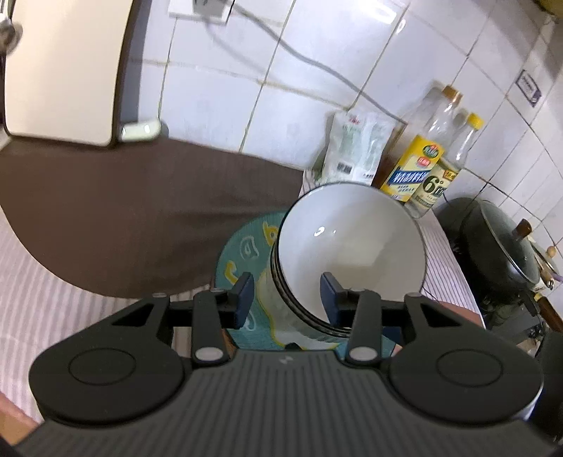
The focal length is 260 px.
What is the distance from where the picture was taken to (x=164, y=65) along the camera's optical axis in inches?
12.48

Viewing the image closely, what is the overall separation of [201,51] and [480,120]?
0.493 metres

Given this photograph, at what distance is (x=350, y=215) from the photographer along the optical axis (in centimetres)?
20.4

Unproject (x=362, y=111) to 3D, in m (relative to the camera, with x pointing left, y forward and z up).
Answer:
(-0.134, 0.400, 0.179)

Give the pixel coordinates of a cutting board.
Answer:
(60, 70)

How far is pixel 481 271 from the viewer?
42.9 cm

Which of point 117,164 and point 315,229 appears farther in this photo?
point 117,164

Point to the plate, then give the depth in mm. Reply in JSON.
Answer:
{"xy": [243, 253], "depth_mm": 267}

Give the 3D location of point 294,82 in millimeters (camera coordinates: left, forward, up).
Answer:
(-17, 365, 208)

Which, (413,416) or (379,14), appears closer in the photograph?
(413,416)

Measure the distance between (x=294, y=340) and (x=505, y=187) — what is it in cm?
75.2

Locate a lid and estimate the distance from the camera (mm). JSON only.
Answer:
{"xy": [503, 244], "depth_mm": 410}

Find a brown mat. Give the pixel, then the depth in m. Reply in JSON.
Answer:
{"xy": [141, 211], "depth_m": 0.304}

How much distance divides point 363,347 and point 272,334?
0.193 meters

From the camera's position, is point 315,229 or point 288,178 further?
point 288,178

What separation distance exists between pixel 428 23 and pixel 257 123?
33.5 centimetres

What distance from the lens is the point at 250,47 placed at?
1.031 feet

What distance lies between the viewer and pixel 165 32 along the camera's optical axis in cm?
27.5

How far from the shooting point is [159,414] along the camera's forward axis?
1.45 inches

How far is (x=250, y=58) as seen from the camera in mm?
329

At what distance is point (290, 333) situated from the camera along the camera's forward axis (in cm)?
23.3
